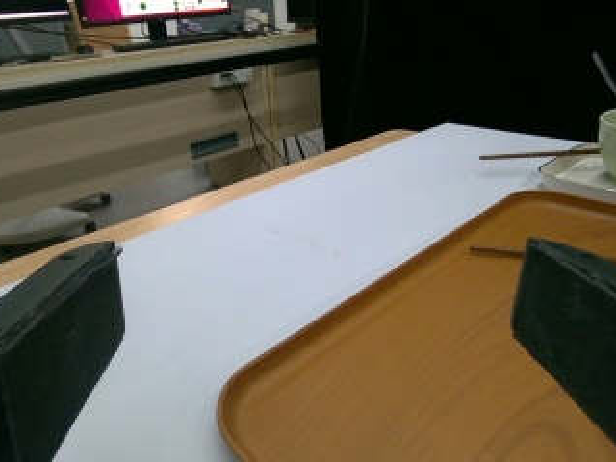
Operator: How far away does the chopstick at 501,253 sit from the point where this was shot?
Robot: Approx. 33.6 cm.
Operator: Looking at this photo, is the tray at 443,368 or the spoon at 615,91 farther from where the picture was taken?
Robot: The spoon.
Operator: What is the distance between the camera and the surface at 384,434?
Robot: Approx. 20.0 cm.
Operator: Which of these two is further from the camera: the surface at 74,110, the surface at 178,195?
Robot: The surface at 178,195.
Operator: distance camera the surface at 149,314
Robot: Approx. 29.1 cm.
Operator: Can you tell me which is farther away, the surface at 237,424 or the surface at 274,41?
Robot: The surface at 274,41.
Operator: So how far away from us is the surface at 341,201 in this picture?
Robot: Approx. 45.5 cm.
